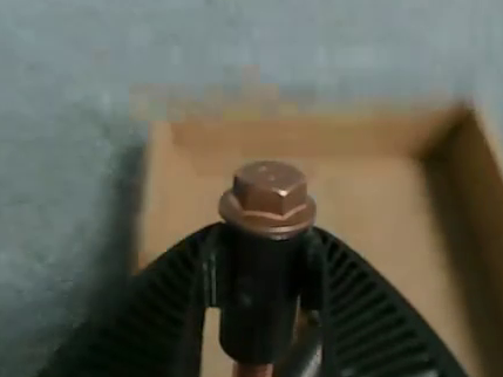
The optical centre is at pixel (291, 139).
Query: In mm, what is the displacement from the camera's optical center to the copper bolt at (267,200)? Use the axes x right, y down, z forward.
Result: -5, 13, 112
